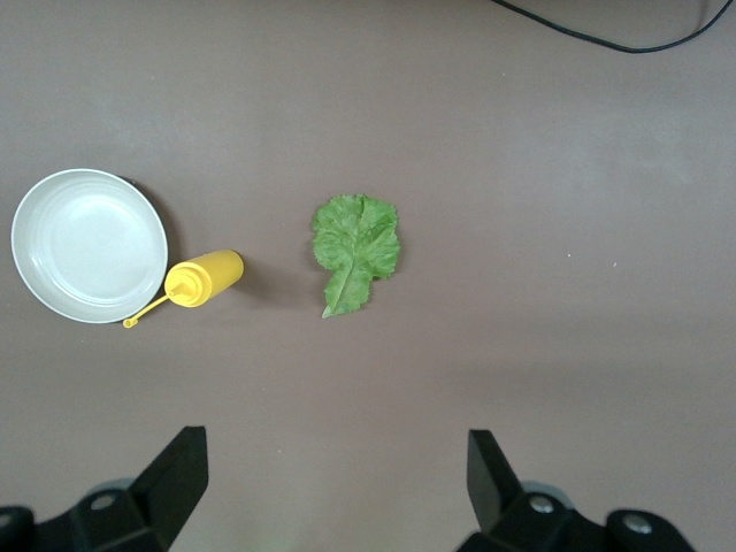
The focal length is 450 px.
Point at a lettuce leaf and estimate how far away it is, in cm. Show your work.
Position in the image: (355, 247)
Edges: (353, 194), (359, 309)
Apparent size = sqrt((359 - 353)^2 + (309 - 194)^2) = 115 px
True size ≈ 14.9 cm
Distance = focal length * true size / apparent size = 450 * 14.9 / 115 = 58.3 cm
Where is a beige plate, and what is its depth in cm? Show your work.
Position in the image: (90, 245)
Edges: (10, 246), (167, 246)
Apparent size = 167 - 10 = 157 px
True size ≈ 19.7 cm
Distance = focal length * true size / apparent size = 450 * 19.7 / 157 = 56.5 cm
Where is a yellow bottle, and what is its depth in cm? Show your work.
Position in the image: (202, 280)
Edges: (175, 265), (188, 307)
Apparent size = sqrt((188 - 175)^2 + (307 - 265)^2) = 44 px
True size ≈ 4.4 cm
Distance = focal length * true size / apparent size = 450 * 4.4 / 44 = 45.0 cm
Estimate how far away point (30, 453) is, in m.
0.636
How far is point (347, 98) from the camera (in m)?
0.559
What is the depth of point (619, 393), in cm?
62.6
